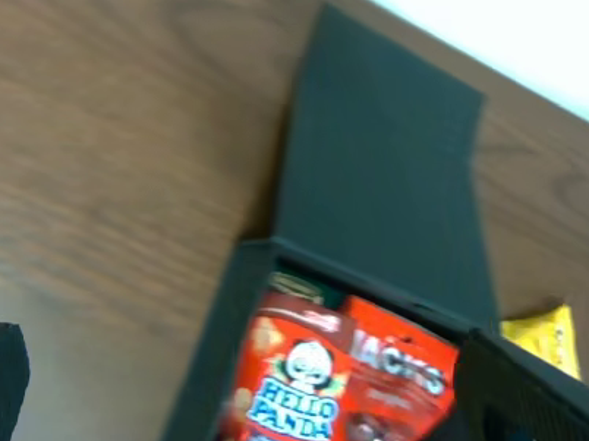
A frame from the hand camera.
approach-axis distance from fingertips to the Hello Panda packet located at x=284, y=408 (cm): 12.8
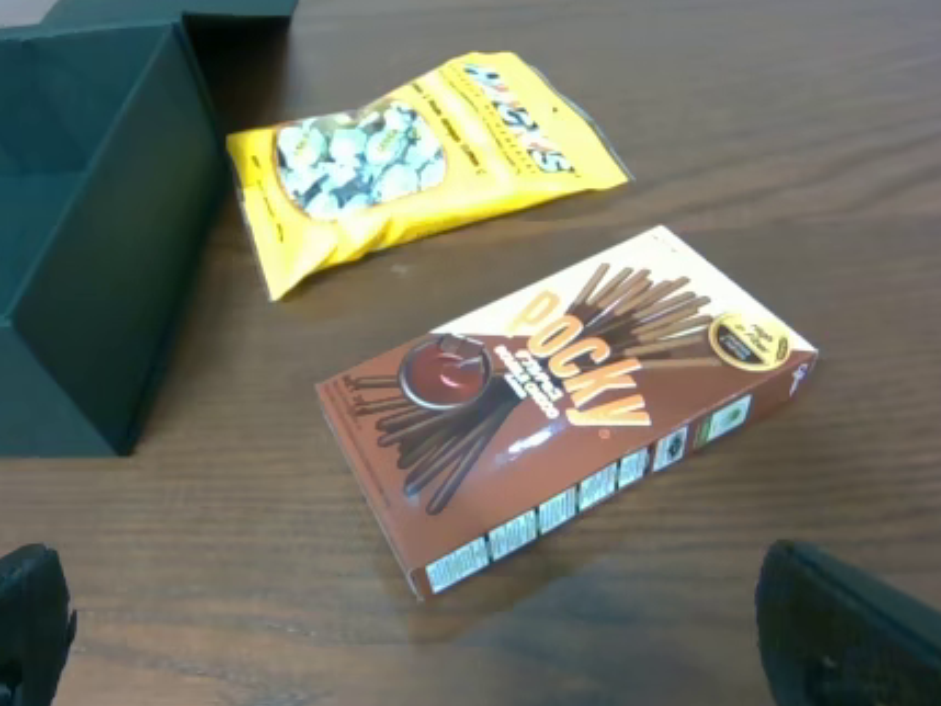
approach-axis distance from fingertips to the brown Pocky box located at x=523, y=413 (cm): 12.4
